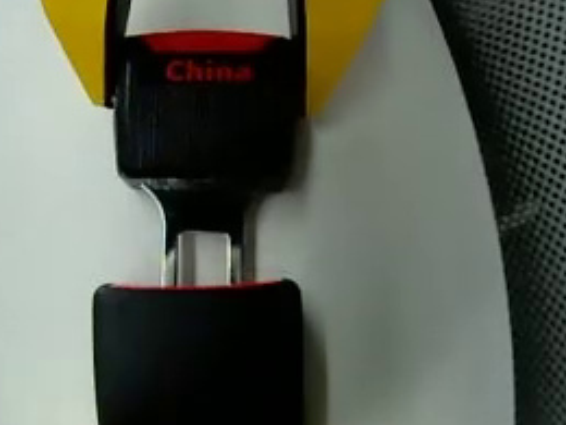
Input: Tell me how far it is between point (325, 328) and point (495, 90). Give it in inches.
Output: 4.5 in
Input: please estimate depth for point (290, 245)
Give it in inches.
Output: 5.4 in
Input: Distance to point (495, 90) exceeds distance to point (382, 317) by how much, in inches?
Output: 1.3 in
